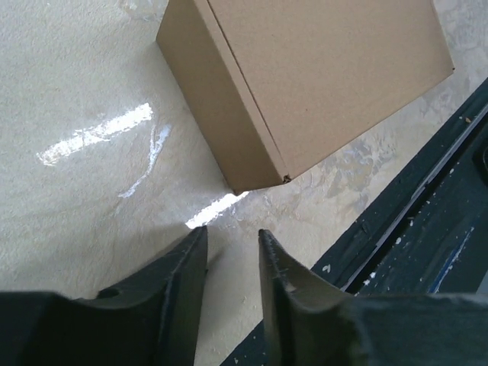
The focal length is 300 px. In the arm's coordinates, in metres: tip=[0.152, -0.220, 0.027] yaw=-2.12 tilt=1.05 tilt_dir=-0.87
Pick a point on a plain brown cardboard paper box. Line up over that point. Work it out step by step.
Plain brown cardboard paper box: pixel (284, 80)
Where the gripper would land: (216, 233)
Error right in the picture: about 0.008 m
Error up in the picture: about 0.069 m
Picture right, in the arm's axes = (cos(yaw), sin(yaw)) = (cos(-2.12), sin(-2.12)) = (-0.522, -0.853)
Picture up, in the arm's axes = (-sin(yaw), cos(yaw)) = (0.853, -0.522)
Move = error right * picture right + error up * picture up = 0.008 * (-0.522, -0.853) + 0.069 * (0.853, -0.522) = (0.055, -0.043) m
Target = tip + move = (0.152, -0.220) + (0.055, -0.043) = (0.207, -0.263) m
Length of the move = sqrt(0.055^2 + (-0.043)^2) = 0.070 m
Lined up before the move (within 0.02 m)? 0.070 >= 0.02, so no
